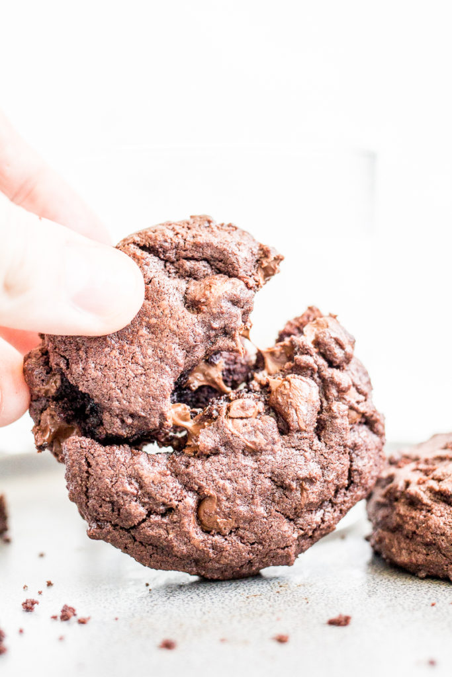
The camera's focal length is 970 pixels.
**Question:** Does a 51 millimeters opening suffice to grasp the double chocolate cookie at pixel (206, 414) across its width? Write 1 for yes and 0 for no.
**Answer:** 0

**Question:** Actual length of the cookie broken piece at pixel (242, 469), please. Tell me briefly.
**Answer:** around 67 millimeters

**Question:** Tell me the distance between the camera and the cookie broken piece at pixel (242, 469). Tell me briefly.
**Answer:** 208 millimeters from the camera.

